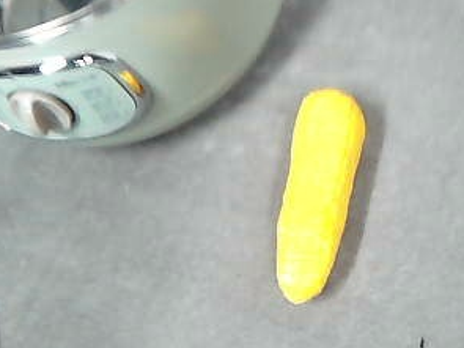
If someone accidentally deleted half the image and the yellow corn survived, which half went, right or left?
Left

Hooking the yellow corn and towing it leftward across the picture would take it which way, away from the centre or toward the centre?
Toward the centre

